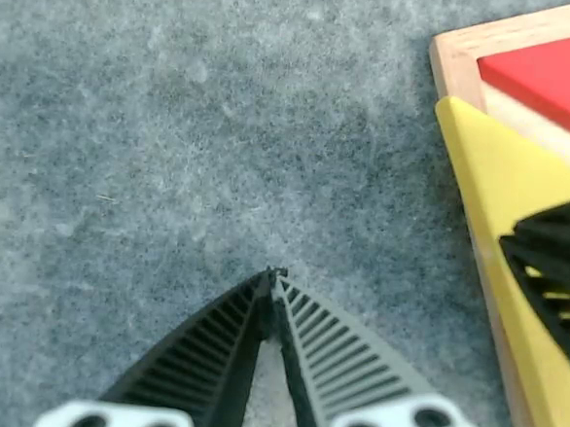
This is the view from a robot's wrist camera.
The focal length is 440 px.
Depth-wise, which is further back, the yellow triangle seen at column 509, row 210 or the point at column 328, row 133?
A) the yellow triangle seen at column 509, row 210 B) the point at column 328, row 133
B)
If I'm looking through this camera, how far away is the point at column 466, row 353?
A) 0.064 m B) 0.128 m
B)
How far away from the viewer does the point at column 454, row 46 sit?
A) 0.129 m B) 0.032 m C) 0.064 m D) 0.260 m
A)
